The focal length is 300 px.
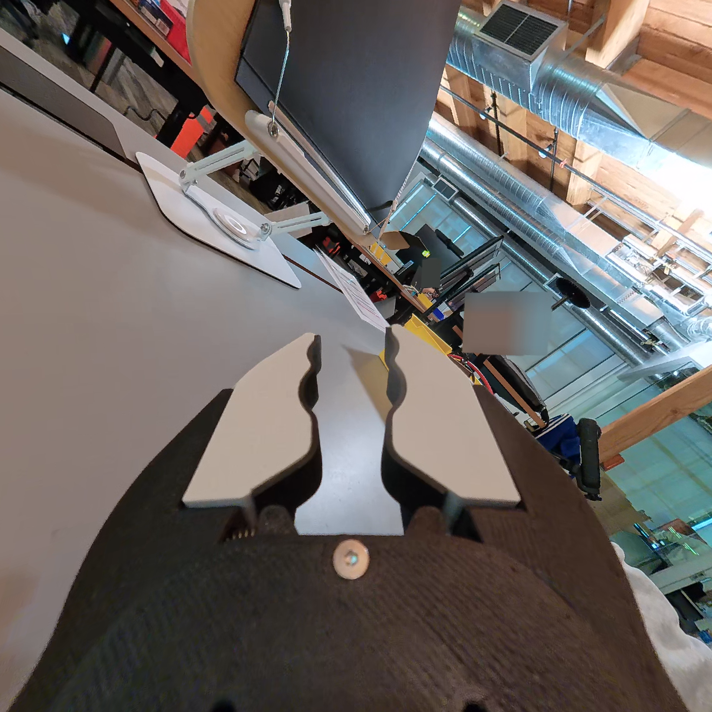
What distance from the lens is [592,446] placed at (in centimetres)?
50.2

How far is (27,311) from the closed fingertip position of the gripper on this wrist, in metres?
0.16

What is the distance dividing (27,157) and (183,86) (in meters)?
1.54

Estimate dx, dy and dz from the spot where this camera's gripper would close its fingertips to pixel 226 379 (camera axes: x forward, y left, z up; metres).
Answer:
(0.075, 0.094, -0.027)

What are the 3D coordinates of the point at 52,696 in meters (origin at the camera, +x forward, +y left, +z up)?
(0.040, 0.041, -0.046)

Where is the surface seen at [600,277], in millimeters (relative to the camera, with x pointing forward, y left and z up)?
(4606, -3777, 1204)

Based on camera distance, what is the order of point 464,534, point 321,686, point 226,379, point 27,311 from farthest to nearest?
point 226,379, point 27,311, point 464,534, point 321,686

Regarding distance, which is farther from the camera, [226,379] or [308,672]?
[226,379]

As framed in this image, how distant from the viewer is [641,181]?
3.48m

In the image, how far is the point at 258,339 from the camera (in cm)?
29.1

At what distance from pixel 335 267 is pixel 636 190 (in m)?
4.75

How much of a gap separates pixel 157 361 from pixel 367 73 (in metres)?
0.39

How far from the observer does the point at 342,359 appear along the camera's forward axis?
427mm

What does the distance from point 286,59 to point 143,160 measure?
0.741 feet

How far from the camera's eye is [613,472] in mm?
4766

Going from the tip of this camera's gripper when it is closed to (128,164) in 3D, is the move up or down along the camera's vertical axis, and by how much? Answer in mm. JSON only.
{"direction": "up", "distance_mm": 211}

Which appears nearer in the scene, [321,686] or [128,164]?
[321,686]

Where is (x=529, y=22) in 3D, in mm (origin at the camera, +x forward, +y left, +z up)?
(2379, -1381, 2660)

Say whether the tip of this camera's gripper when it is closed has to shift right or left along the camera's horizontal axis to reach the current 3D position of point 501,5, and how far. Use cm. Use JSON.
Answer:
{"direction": "right", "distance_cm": 122.7}

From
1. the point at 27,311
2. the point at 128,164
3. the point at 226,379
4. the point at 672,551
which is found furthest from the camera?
the point at 672,551

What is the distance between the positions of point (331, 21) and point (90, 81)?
368.3 centimetres

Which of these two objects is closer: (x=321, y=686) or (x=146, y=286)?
(x=321, y=686)

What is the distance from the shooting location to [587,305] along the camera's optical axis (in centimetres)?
293.6

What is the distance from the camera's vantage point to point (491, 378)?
70.96 inches

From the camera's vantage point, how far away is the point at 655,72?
8.285ft

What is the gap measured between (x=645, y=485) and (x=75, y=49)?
8630 millimetres

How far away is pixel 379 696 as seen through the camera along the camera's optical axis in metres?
0.04
